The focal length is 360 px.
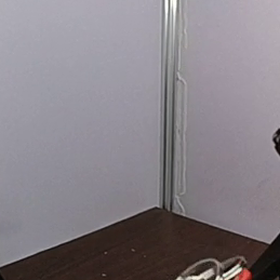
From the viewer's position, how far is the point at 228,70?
0.84 meters

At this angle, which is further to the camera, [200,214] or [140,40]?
[200,214]

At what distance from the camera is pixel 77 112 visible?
77.2 centimetres

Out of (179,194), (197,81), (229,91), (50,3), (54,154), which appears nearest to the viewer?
(50,3)

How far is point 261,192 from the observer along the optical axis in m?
0.82

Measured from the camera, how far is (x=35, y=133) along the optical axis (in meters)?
0.70

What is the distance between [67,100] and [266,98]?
43.5cm

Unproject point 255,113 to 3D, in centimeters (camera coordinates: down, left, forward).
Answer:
(-6.1, -26.4, 80.5)

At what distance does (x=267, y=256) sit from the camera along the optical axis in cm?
19.5

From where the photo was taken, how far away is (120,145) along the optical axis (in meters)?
0.87

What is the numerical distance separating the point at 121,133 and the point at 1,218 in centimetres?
35.0

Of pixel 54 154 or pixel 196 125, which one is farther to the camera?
pixel 196 125

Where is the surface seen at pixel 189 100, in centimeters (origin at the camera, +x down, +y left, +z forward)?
(-10.2, -12.9, 93.7)

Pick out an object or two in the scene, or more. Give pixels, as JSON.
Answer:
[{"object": "keyring", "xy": [200, 277]}]

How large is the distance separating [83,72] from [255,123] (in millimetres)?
402

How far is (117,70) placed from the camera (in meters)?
0.84

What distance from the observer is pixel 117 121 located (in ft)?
2.81

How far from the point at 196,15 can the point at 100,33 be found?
262 mm
